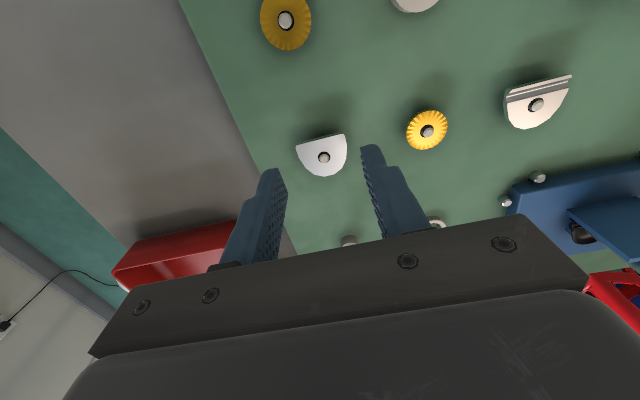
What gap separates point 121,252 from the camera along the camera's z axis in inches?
55.77

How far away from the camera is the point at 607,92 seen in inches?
6.49

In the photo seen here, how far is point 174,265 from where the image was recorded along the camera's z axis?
0.909ft

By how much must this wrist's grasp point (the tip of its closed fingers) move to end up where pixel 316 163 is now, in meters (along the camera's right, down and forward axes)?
(-0.004, -0.008, 0.026)

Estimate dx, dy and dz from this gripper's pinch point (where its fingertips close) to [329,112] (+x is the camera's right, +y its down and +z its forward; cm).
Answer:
(0.5, -4.2, 1.9)

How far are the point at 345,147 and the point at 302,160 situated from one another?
0.102 feet

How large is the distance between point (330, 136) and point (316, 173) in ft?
0.096

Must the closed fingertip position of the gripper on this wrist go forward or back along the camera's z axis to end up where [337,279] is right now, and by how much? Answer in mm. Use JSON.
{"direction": "back", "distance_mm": 92}

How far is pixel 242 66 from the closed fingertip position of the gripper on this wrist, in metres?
0.081

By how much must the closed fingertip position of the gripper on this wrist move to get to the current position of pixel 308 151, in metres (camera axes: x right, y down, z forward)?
(-0.009, -0.016, 0.020)

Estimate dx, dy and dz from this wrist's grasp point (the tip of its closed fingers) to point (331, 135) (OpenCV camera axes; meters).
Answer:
(0.006, -0.026, 0.015)

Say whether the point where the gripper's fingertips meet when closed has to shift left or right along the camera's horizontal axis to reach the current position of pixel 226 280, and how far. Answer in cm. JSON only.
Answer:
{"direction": "left", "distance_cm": 2.7}

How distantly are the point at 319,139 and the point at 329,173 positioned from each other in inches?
1.06

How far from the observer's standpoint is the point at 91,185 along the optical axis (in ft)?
0.723

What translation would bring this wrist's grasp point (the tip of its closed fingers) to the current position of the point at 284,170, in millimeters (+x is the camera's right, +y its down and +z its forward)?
(-29, -6, 45)

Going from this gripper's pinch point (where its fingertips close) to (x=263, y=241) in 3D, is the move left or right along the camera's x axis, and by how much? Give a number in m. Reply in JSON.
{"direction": "left", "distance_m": 0.025}

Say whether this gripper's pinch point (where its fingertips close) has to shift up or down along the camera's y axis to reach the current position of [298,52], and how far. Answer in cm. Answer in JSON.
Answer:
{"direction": "up", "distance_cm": 7.1}

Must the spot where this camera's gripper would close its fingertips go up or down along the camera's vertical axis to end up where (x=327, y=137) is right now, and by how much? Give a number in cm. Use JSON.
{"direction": "up", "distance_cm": 2.4}

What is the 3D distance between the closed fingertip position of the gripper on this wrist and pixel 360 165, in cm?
5.3

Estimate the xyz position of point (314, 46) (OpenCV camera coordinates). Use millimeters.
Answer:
(-3, -91, 148)
